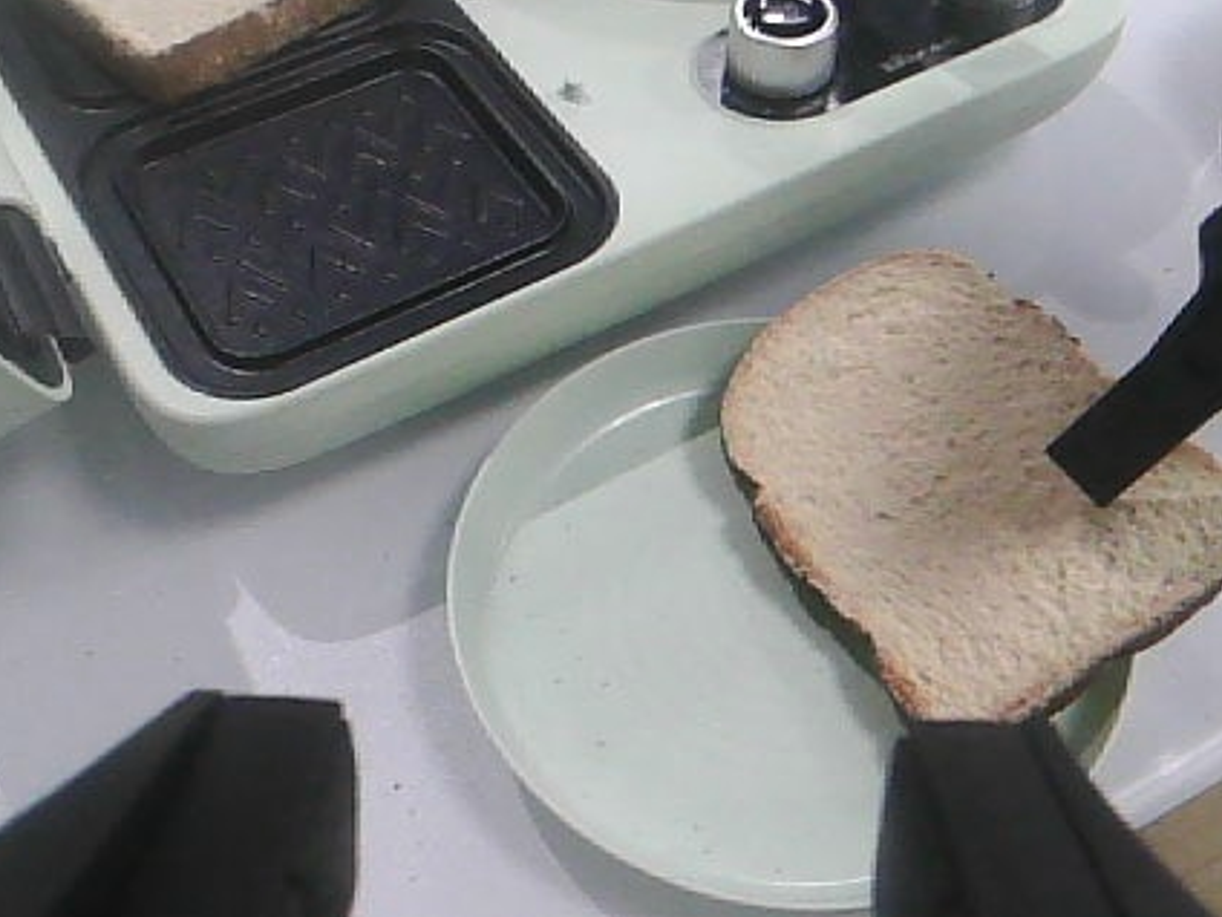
> Tell me the width of the bread seen at (894,413) in the real world.
about 13.5 centimeters
